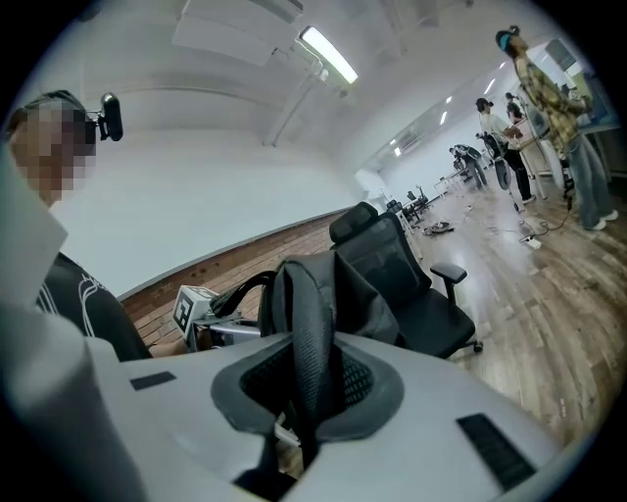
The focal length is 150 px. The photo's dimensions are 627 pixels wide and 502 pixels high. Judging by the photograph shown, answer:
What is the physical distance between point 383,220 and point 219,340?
982 millimetres

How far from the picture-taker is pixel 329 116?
2.191m

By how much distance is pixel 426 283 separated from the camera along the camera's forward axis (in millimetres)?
779

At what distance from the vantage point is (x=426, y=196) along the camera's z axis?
3.771 m

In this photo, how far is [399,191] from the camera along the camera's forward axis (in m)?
4.122

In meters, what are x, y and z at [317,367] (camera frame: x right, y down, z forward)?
(0.002, 0.072, 0.080)

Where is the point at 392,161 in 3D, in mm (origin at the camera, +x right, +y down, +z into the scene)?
(2557, -3008, 4079)

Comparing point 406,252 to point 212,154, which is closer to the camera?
point 406,252

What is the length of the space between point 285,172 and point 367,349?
206.9cm

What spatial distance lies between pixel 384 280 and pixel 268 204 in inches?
48.11

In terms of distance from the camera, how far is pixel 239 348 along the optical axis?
0.072 meters

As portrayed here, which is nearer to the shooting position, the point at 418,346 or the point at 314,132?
the point at 418,346

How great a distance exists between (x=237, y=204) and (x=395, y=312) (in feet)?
4.754

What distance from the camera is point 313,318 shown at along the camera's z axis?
94 mm

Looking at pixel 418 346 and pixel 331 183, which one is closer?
pixel 418 346

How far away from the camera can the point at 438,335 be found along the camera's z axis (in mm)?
464

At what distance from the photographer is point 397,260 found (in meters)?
0.852

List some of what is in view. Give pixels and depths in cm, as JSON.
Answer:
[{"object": "chair", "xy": [407, 289], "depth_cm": 82.2}]
